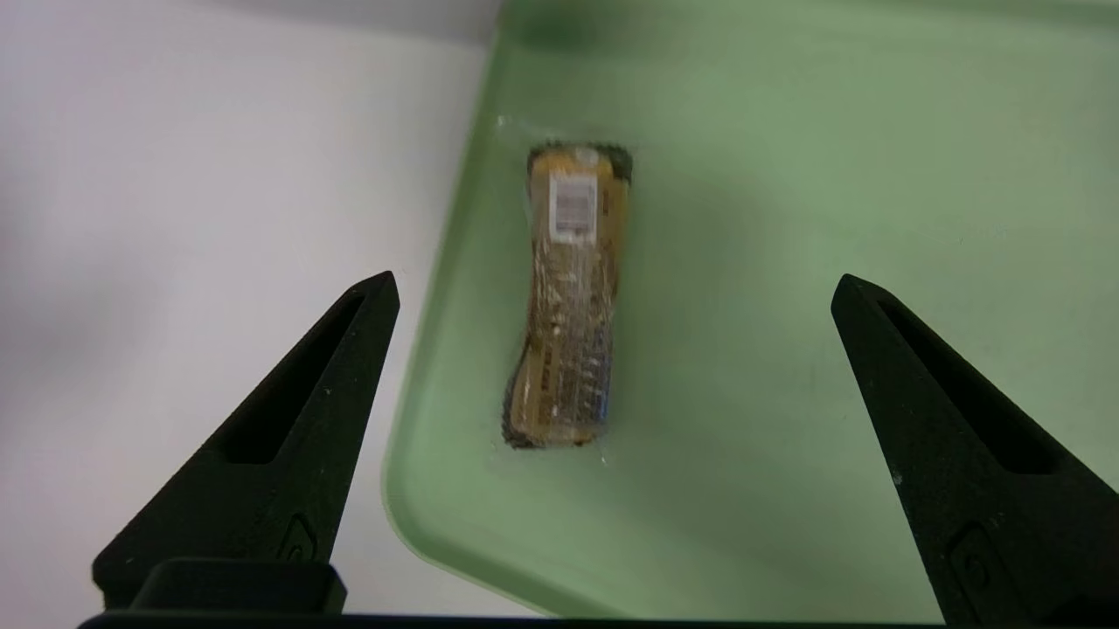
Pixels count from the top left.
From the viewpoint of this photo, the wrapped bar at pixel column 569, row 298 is 20 centimeters away.
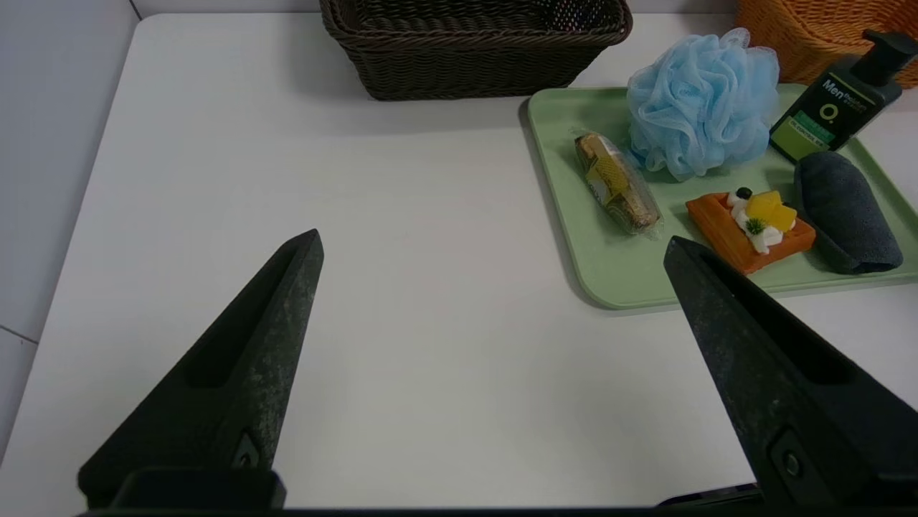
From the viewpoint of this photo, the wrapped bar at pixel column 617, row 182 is 43 centimeters away.
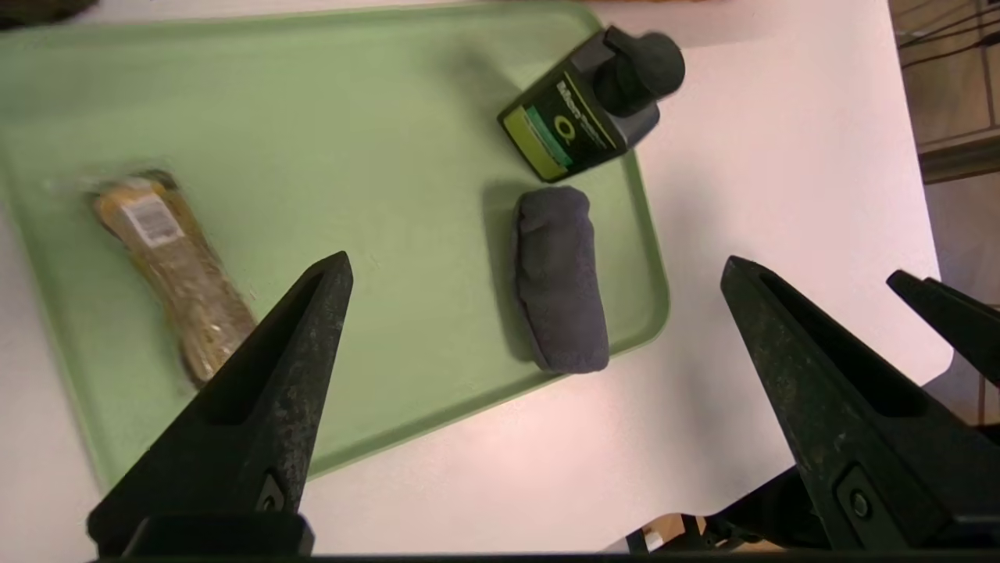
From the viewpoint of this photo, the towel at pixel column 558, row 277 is 32 centimeters away.
